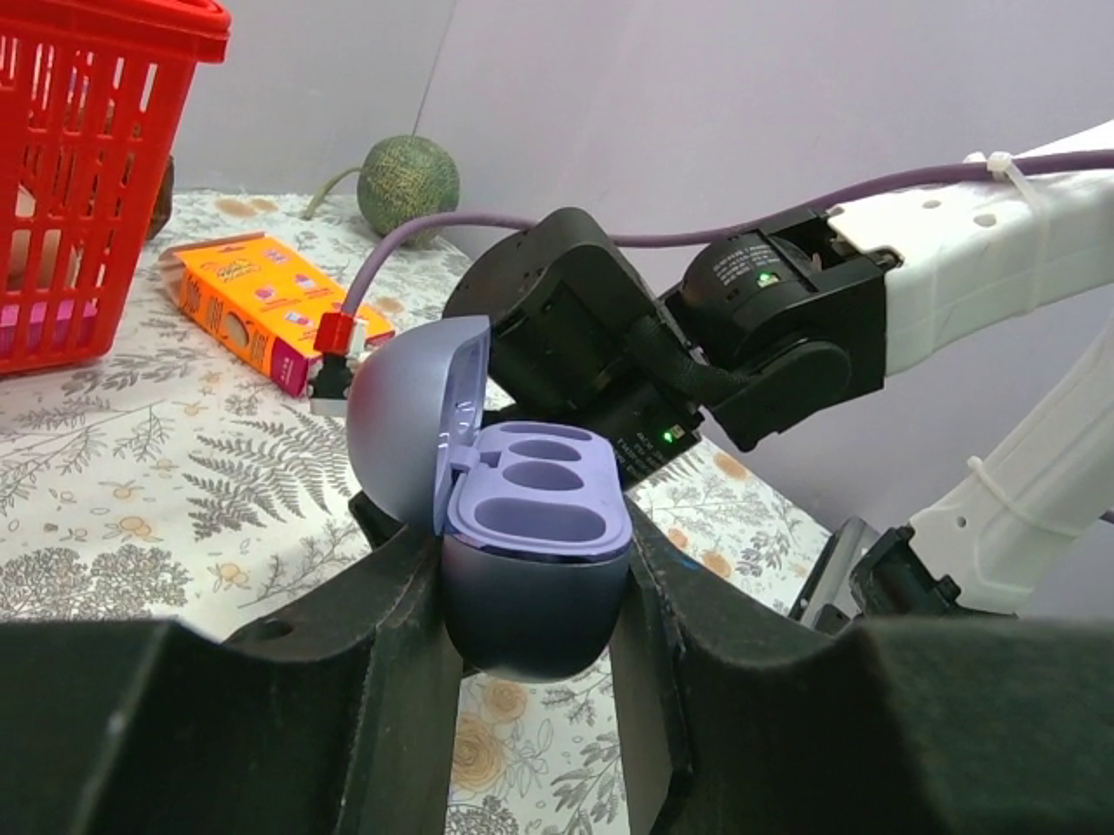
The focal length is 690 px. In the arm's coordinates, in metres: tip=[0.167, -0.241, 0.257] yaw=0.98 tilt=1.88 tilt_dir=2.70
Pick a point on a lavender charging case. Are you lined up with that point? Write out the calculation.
Lavender charging case: at (519, 496)
Going straight down, the gripper lands: below the picture
Gap right in the picture ≈ -0.015 m
Gap up in the picture ≈ -0.039 m, ignoring height (the point only appears above the landing spot because of the viewpoint)
Picture right, in the arm's axes = (cos(yaw), sin(yaw)) = (cos(0.98), sin(0.98)) = (0.557, 0.830)
Picture up, in the arm's axes = (-sin(yaw), cos(yaw)) = (-0.830, 0.557)
Move = gap right · picture right + gap up · picture up = -0.015 · (0.557, 0.830) + (-0.039) · (-0.830, 0.557) = (0.024, -0.034) m
Goal = tip + move = (0.167, -0.241) + (0.024, -0.034) = (0.191, -0.275) m
Distance to move = √(0.024² + (-0.034)²) = 0.042 m
Lined up (within 0.02 m)? 0.042 ≥ 0.02, so no
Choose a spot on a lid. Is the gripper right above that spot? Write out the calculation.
Lid: at (415, 395)
Going straight down, the gripper lands: below the picture
Gap right in the picture ≈ -0.034 m
Gap up in the picture ≈ -0.031 m, ignoring height (the point only appears above the landing spot because of the viewpoint)
Picture right, in the arm's axes = (cos(yaw), sin(yaw)) = (cos(0.98), sin(0.98)) = (0.557, 0.830)
Picture up, in the arm's axes = (-sin(yaw), cos(yaw)) = (-0.830, 0.557)
Move = gap right · picture right + gap up · picture up = -0.034 · (0.557, 0.830) + (-0.031) · (-0.830, 0.557) = (0.007, -0.045) m
Goal = tip + move = (0.167, -0.241) + (0.007, -0.045) = (0.174, -0.286) m
Distance to move = √(0.007² + (-0.045)²) = 0.046 m
Lined up (within 0.02 m)? 0.046 ≥ 0.02, so no
